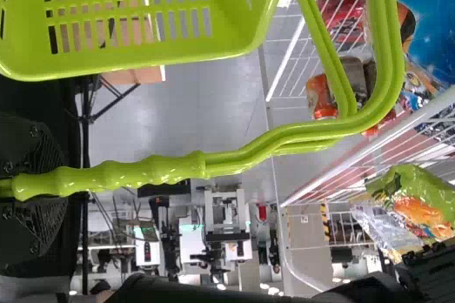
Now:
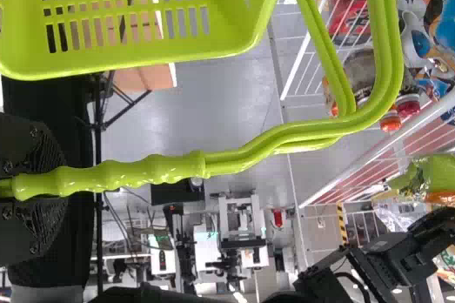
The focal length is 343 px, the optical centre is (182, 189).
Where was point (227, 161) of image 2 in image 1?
moved
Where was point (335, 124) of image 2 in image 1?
moved
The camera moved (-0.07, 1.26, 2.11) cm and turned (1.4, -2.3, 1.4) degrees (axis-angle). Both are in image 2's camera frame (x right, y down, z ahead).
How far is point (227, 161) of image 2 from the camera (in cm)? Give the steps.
Same point in image 1: it moved, so can't triangulate
Depth by eye: about 17.2 cm
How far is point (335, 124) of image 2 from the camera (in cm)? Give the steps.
Same point in image 1: it moved, so can't triangulate
Depth by eye: about 17.2 cm
